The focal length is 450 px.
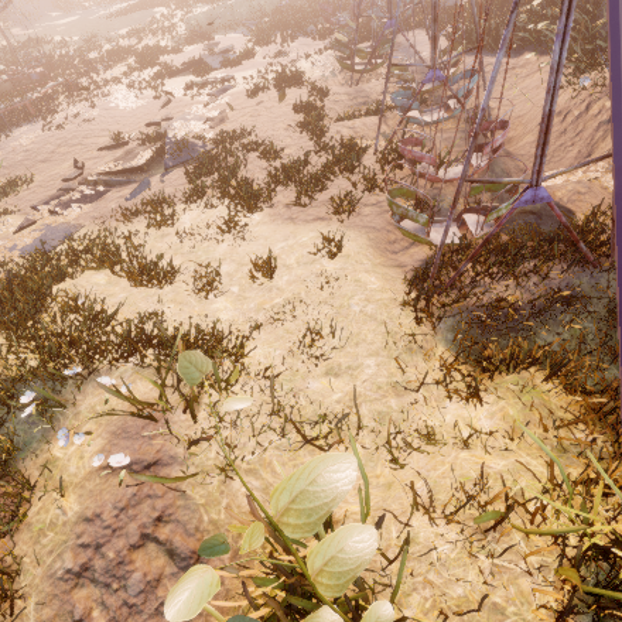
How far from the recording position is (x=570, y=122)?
39.3 ft

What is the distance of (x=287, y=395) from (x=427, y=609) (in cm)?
344

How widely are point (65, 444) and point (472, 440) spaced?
5.10 meters

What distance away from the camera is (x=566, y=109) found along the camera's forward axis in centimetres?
1216

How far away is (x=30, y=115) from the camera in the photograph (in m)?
20.6

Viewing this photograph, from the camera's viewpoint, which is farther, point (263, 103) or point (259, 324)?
point (263, 103)

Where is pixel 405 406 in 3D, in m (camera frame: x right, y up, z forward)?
(1.28, -1.32, 6.15)

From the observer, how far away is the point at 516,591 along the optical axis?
3637mm

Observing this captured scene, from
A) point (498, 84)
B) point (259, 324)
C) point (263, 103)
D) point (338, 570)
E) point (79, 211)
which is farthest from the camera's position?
point (263, 103)

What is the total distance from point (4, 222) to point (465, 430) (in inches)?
536

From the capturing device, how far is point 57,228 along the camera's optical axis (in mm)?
12400

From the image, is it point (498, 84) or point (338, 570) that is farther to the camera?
point (498, 84)

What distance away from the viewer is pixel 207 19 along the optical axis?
3001 centimetres

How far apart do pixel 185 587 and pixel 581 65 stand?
16.0m

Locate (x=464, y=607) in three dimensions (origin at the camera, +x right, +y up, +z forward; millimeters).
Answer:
(1254, -2435, 3603)

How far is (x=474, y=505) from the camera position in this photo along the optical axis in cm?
437

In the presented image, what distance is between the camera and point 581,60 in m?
12.9

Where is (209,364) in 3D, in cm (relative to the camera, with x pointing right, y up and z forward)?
(-50, -27, 222)

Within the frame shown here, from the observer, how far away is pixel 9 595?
474 centimetres

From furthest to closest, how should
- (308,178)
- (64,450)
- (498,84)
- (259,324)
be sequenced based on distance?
1. (498,84)
2. (308,178)
3. (259,324)
4. (64,450)

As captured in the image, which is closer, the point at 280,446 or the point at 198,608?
the point at 198,608

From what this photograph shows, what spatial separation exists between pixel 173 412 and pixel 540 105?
503 inches

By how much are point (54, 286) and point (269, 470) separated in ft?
22.8
